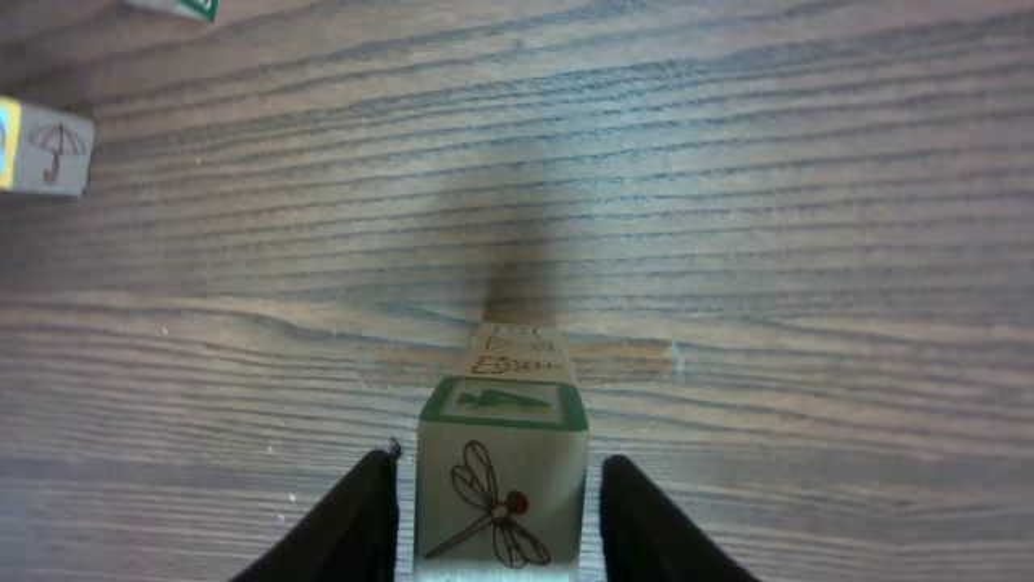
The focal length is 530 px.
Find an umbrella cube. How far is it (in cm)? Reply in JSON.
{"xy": [44, 134], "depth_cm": 18.6}
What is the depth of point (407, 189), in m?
0.20
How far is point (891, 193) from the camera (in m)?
0.20
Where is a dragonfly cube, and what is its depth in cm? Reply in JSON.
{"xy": [504, 425], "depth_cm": 8.7}
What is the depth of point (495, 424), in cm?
8.8
